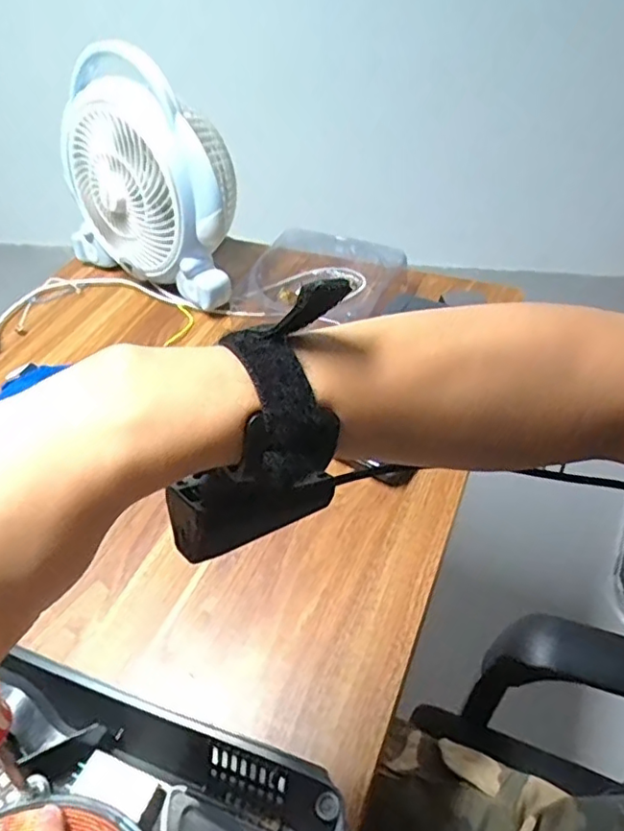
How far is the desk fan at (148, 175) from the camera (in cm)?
69.6
